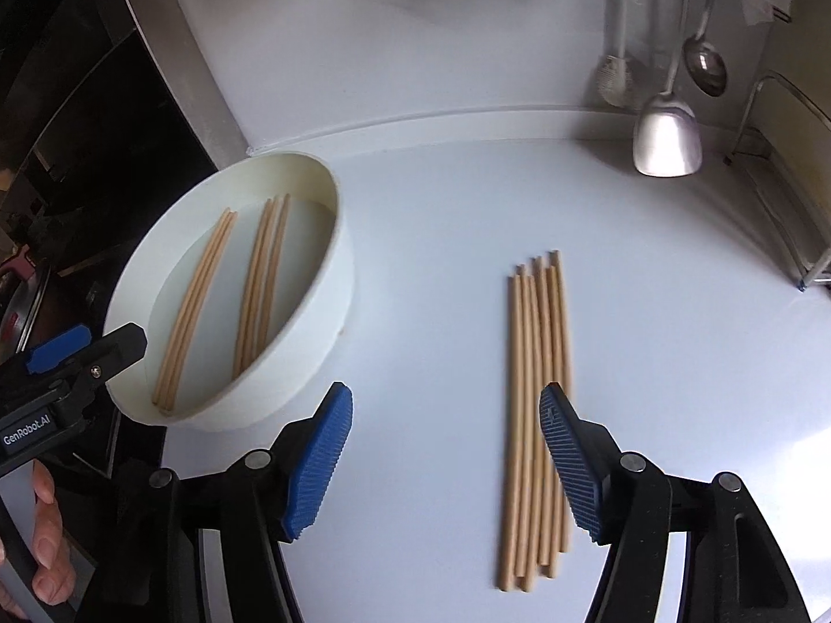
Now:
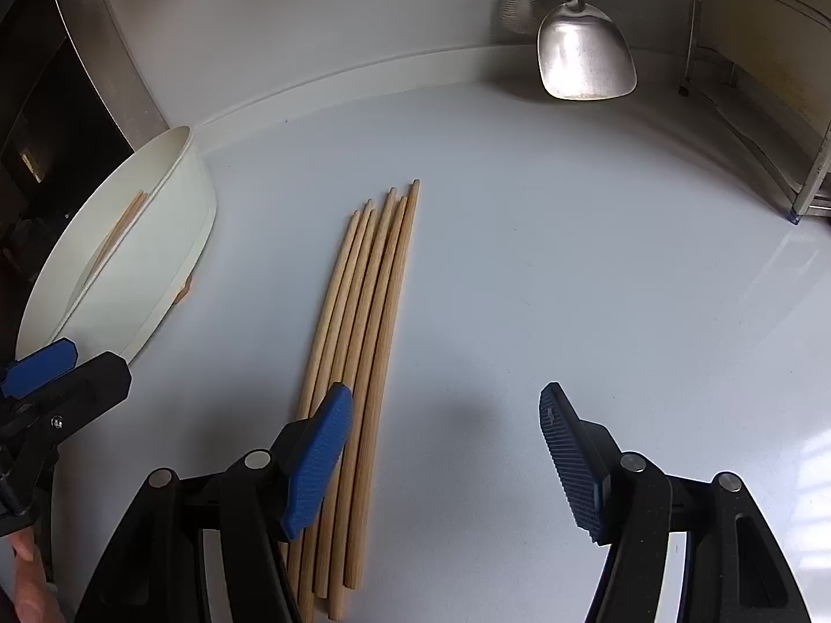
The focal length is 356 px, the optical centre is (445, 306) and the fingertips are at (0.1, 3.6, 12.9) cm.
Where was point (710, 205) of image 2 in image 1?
[745, 278]
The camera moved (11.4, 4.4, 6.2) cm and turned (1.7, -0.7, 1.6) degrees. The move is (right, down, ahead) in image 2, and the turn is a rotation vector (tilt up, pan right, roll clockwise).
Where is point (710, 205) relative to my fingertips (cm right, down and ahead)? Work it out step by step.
Match in image 1: (745, 278)
Lens distortion: too large to triangulate
Depth ~ 18.7 cm
Right of the camera ~ 18.2 cm
Down from the camera ~ -7.0 cm
Offset = (right, down, depth) - fingertips = (18.2, -7.0, 18.7) - (0.1, 3.6, 12.9) = (18.1, -10.6, 5.8) cm
Between the fingers? no
